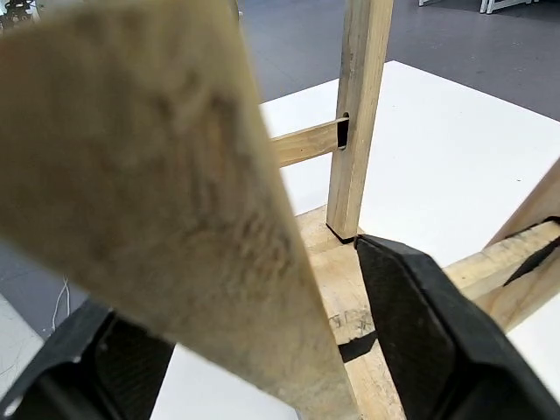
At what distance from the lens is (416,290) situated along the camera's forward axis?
6.2cm

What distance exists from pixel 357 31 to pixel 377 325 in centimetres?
15.0

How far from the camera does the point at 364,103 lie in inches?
6.86

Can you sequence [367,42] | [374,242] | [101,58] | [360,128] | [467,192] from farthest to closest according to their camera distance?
[467,192] > [360,128] > [367,42] > [374,242] > [101,58]

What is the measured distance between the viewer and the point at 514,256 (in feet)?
0.359

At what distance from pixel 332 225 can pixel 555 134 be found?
1.197 ft

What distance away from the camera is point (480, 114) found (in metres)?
0.428

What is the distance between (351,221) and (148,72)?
219mm

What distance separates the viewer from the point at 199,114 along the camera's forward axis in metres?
0.043

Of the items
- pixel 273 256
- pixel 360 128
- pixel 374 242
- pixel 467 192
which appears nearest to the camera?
pixel 273 256

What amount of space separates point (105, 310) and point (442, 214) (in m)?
0.341

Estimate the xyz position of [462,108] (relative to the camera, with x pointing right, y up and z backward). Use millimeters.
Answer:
(313, 200, -451)

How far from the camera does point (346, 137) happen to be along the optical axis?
7.62 inches

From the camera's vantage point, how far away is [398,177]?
0.372 meters

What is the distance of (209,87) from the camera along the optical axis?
0.042 m

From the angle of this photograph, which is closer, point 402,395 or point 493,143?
point 402,395

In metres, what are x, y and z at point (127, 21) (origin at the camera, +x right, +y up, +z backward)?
(-0.021, 0.028, -0.036)

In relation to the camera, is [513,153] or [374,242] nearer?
[374,242]

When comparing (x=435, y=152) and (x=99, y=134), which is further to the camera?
(x=435, y=152)

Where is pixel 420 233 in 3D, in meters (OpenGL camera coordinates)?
(0.160, -0.007, -0.299)

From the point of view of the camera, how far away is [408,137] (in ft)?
1.417

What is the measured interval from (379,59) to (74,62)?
0.169m

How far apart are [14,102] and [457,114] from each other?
1.822 feet
